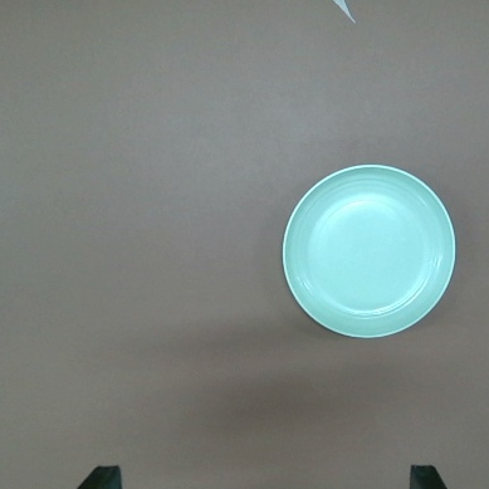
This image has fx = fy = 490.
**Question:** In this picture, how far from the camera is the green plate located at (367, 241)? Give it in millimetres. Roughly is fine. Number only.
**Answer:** 574

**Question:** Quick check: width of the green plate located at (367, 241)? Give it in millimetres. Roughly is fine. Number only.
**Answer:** 195

